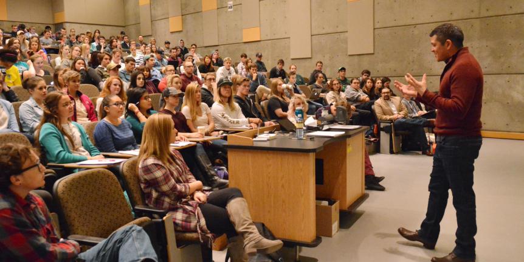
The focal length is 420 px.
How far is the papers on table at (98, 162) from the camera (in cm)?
287.1
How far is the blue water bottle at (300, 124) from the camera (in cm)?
328.7
